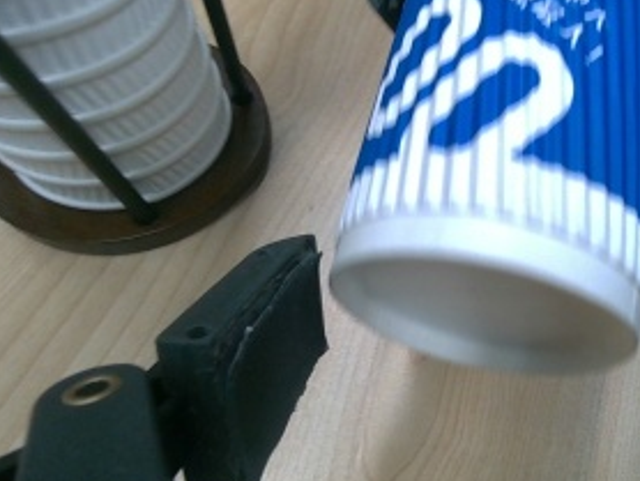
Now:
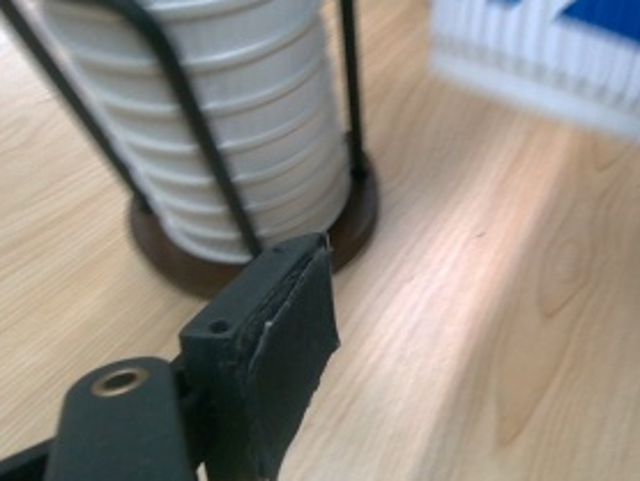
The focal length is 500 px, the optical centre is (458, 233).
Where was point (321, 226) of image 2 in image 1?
[203, 161]
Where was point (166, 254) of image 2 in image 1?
[24, 208]
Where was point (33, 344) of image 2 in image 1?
out of view
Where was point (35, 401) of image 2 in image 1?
out of view
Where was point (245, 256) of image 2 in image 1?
[113, 203]
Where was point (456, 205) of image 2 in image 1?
[356, 125]
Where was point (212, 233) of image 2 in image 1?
[66, 180]
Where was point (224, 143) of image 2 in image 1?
[45, 77]
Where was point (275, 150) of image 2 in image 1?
[118, 81]
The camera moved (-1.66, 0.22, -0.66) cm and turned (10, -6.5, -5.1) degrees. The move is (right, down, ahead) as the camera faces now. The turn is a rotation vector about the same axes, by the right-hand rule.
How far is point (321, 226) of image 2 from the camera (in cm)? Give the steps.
In image 1: (203, 161)
Lens distortion: small
With the camera's turn undone = (203, 161) rotated by (-10, 6.5, 5.1) degrees = (277, 232)
Parallax in x = 277 - 321 = -44 px
Pixels from centre = 277 - 458 = -181 px
Depth = (focal length * move right - pixels from centre * move ahead) / parallax = (500 * (-1.66) - (-181) * (-0.66)) / (-44) = (-830 - 119.46) / (-44) = -949.46 / (-44) = 21.6 cm
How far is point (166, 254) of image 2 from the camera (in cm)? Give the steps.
In image 1: (24, 208)
Lens distortion: small
With the camera's turn undone = (24, 208) rotated by (-10, 6.5, 5.1) degrees = (115, 261)
Parallax in x = 115 - 166 = -51 px
Pixels from centre = 115 - 458 = -343 px
Depth = (focal length * move right - pixels from centre * move ahead) / parallax = (500 * (-1.66) - (-343) * (-0.66)) / (-51) = (-830 - 226.38) / (-51) = -1056.38 / (-51) = 20.7 cm
